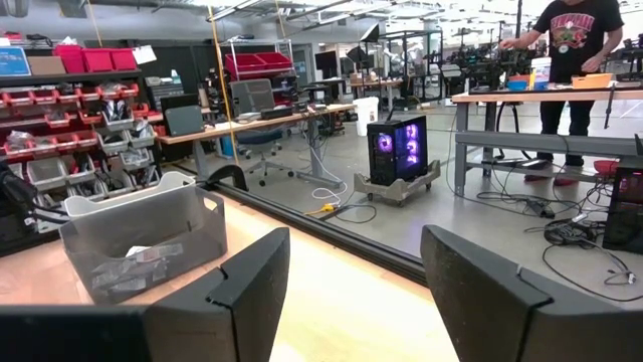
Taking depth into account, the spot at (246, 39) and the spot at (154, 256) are 15.9 ft apart.
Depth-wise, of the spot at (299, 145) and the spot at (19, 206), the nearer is the spot at (19, 206).
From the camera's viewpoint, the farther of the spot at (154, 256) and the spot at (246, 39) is the spot at (246, 39).
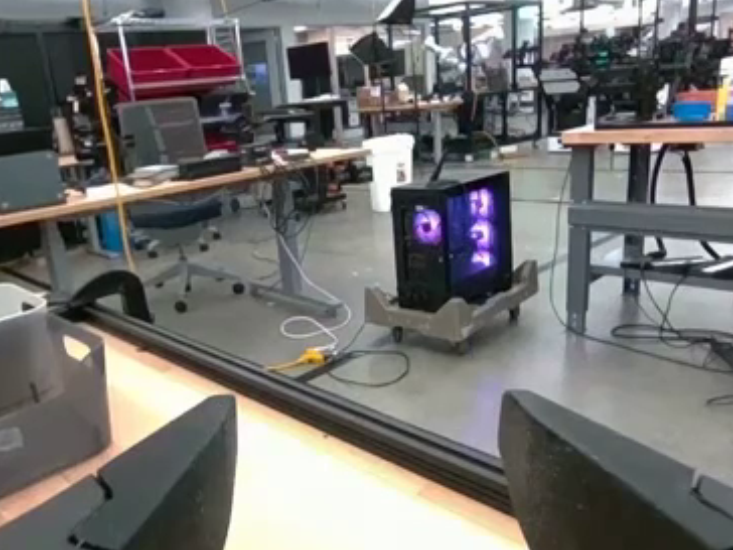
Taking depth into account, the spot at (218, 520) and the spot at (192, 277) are 12.1 ft apart.
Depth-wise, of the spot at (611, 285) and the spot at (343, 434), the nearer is the spot at (343, 434).
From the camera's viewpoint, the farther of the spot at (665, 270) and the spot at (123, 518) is the spot at (665, 270).
